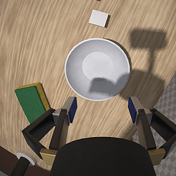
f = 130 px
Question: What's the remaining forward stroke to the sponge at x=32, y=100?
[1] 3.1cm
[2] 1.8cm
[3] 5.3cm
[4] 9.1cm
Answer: 4

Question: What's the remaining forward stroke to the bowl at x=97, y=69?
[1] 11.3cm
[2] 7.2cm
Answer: 1

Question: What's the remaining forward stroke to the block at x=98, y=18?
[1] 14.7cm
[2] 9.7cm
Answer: 2

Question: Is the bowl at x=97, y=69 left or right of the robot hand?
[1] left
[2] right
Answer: 1

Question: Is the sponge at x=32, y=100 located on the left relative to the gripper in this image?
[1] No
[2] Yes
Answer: 2

